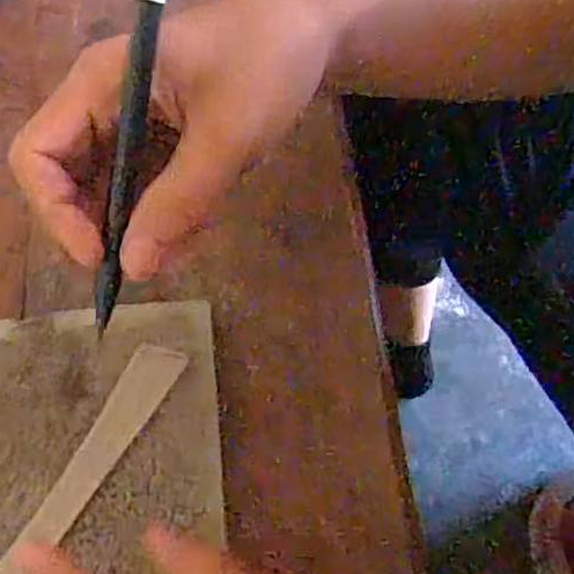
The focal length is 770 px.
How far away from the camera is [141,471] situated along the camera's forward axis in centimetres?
32.7

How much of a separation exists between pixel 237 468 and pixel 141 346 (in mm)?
69

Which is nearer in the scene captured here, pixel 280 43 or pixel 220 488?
pixel 280 43

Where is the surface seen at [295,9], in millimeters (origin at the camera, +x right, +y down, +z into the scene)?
(3, -99, 272)

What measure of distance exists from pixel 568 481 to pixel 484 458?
8.0 cm

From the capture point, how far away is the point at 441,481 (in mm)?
734

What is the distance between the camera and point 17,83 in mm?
419

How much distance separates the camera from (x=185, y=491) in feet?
1.062

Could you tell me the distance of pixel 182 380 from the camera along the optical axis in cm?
34.4

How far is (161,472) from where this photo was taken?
1.073 feet

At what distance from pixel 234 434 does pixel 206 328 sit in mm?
50

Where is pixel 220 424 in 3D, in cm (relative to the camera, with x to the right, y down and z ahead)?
(-3.0, 6.1, 34.0)

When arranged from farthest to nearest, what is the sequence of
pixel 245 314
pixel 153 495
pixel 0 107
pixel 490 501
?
pixel 490 501 → pixel 0 107 → pixel 245 314 → pixel 153 495

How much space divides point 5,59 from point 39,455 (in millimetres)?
230

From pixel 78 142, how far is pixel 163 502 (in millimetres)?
155

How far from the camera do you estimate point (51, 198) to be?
0.815ft

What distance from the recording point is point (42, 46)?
433mm

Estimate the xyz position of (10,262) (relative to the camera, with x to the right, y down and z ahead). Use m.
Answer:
(-0.135, -0.012, 0.370)

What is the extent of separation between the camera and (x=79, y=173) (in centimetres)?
25.1

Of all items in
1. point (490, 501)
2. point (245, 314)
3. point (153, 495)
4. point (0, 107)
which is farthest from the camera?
point (490, 501)

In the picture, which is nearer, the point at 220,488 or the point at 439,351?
the point at 220,488

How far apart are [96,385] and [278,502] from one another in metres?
0.095

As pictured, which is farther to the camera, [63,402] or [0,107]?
[0,107]
